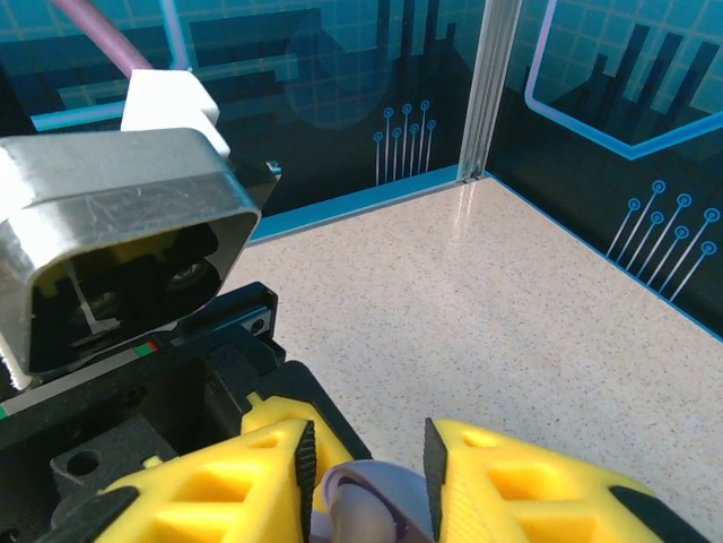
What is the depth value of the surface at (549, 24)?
669mm
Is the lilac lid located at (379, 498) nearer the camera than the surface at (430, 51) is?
yes
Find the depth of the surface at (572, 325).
574mm
